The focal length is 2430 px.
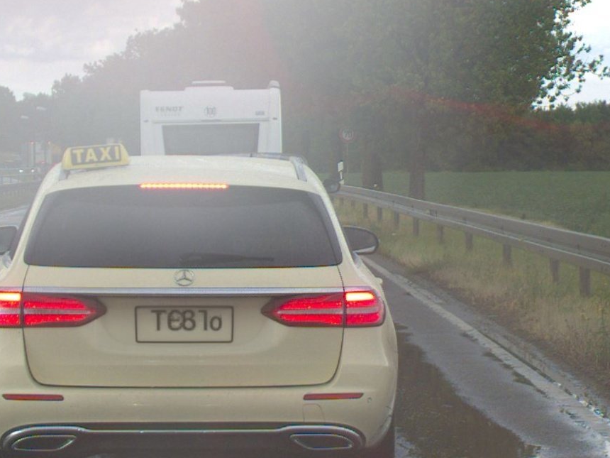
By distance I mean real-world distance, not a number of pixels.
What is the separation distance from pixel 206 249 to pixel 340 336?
0.63 meters

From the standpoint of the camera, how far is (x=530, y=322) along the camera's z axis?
68.1 ft

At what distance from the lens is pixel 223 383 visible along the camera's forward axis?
374 inches

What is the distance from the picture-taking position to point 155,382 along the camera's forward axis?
9506mm

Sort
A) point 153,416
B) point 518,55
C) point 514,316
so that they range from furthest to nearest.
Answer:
point 518,55
point 514,316
point 153,416

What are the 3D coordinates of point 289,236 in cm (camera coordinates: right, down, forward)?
(-6, 3, 965)

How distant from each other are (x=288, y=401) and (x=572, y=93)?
207 ft

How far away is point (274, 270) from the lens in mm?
9553

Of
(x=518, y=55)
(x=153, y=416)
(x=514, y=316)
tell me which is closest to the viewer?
(x=153, y=416)

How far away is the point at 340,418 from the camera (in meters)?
9.48

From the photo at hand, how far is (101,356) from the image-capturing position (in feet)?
31.2

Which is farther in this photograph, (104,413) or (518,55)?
(518,55)

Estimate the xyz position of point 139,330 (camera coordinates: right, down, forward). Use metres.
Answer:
(-0.65, 0.40, 9.53)

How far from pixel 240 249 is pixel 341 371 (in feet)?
2.03

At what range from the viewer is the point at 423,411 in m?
9.47

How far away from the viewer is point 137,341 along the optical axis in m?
9.58

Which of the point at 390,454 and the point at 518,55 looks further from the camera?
the point at 518,55

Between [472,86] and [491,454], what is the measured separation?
66.7 m

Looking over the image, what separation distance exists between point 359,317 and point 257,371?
46 centimetres

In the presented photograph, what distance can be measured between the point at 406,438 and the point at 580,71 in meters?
62.4

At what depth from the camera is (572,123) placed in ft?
234

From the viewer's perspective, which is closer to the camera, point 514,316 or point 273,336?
point 273,336

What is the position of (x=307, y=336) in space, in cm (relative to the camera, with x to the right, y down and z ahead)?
(1, 42, 954)
